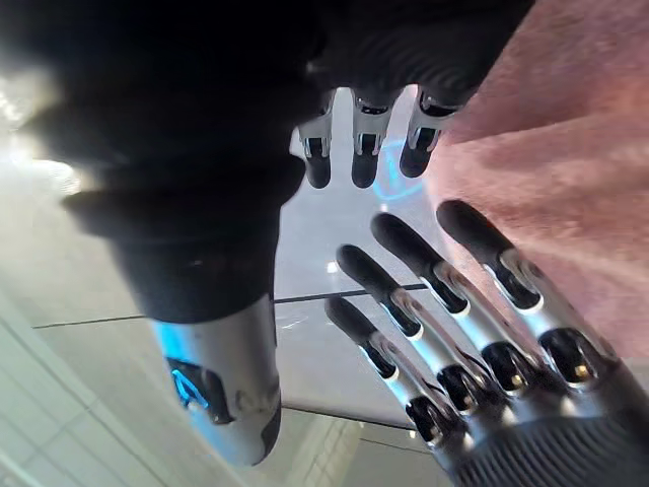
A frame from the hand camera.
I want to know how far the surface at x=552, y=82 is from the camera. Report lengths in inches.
Somewhere near 5.3 inches.
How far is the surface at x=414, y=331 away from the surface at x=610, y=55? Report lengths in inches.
Best guess: 5.6 inches.
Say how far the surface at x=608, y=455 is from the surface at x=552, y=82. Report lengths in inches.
Roughly 5.8 inches in a straight line.
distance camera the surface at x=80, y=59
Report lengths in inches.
1.7 inches or so.
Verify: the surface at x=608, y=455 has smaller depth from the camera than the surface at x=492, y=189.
yes
